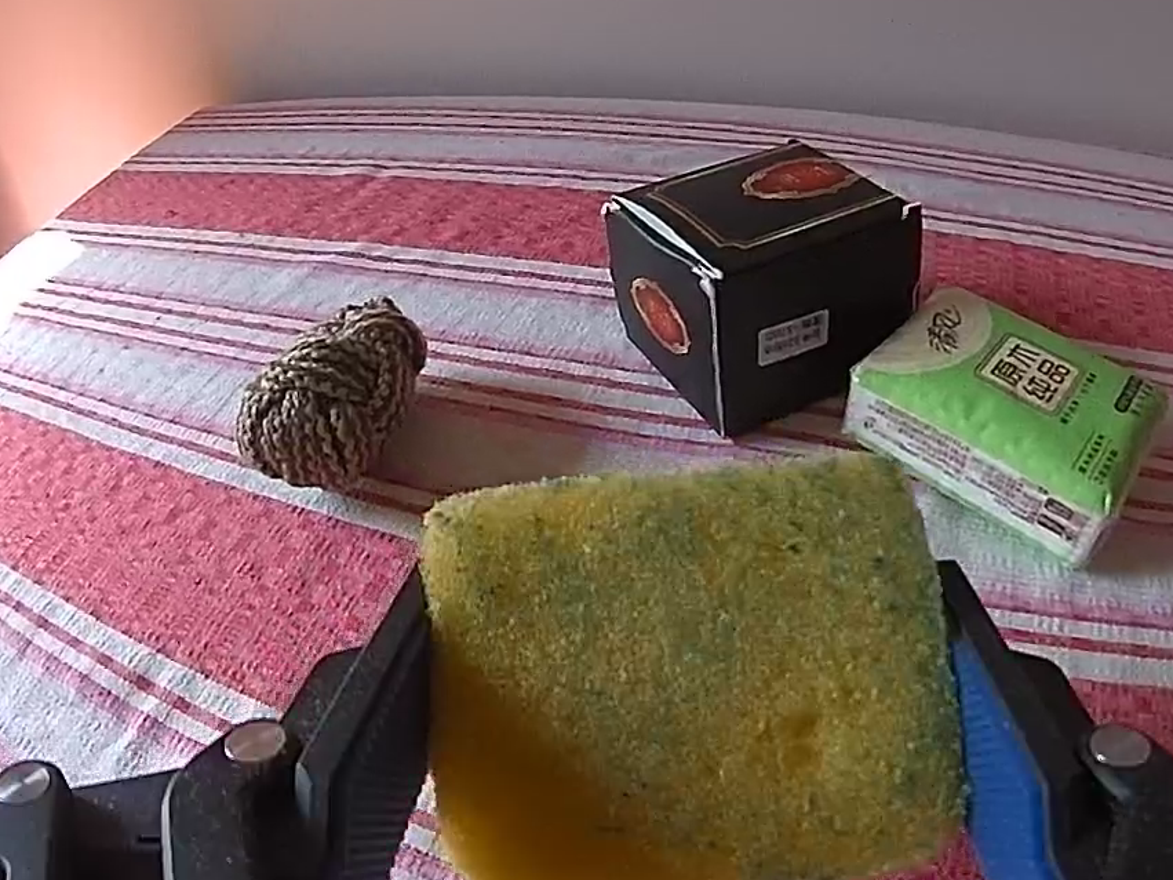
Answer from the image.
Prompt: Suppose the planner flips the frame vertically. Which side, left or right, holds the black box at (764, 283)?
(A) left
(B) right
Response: (B)

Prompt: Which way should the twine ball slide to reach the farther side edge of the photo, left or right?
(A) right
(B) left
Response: (A)

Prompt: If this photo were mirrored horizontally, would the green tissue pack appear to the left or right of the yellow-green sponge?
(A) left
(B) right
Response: (A)

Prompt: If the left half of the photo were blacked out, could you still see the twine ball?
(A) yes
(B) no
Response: (B)

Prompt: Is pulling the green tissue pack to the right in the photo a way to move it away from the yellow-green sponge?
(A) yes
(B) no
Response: (A)

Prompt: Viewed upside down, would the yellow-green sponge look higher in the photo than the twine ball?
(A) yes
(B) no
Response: (A)

